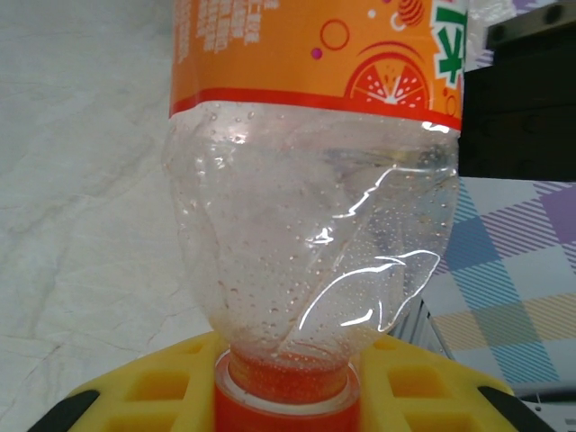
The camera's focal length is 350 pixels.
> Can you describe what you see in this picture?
A clear plastic bottle is held cap-end towards my yellow gripper, above a pale marbled surface with a colourful checked pattern to the right.
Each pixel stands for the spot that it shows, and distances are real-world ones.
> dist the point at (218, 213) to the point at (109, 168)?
27.7 cm or so.
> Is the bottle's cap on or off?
On
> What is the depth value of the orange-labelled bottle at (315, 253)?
Roughly 6.4 cm.
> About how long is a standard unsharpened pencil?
About 19 cm
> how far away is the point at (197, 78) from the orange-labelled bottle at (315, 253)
I'd say 4.0 cm.
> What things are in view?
A plastic bottle, a yellow gripper, a marbled surface, checked fabric or covering, a dark object
